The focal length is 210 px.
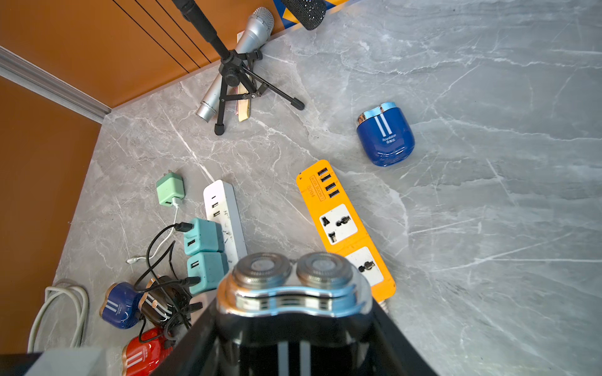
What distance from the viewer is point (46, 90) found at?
0.543 metres

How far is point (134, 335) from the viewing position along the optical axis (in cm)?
34.2

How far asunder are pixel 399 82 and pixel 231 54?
0.242 metres

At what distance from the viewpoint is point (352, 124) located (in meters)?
0.304

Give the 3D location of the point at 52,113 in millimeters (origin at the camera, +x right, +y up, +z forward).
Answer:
(-635, 173, 553)

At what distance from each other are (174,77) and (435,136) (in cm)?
61.6

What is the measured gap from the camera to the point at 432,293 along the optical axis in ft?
0.702

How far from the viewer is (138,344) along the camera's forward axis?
295 millimetres

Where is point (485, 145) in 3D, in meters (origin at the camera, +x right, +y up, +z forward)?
(0.213, 0.040, 0.234)

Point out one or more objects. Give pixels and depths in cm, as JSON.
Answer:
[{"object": "microphone tripod", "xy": [234, 75], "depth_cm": 30.9}, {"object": "blue shaver", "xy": [385, 140], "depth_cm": 24.6}, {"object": "green charger", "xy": [169, 190], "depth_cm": 37.6}, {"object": "orange power strip", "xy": [344, 227], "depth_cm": 23.6}, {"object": "electric shaver", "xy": [293, 292], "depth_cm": 6.4}, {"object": "white power strip", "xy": [224, 214], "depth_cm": 31.0}]

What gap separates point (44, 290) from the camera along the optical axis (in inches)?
18.70

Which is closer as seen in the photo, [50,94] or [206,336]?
[206,336]

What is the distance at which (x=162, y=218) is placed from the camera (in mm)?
398

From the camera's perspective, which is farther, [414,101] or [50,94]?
[50,94]

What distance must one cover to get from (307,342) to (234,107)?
0.410m

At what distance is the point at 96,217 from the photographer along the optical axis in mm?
483

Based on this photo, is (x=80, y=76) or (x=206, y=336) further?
(x=80, y=76)

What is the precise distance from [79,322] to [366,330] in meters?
0.565
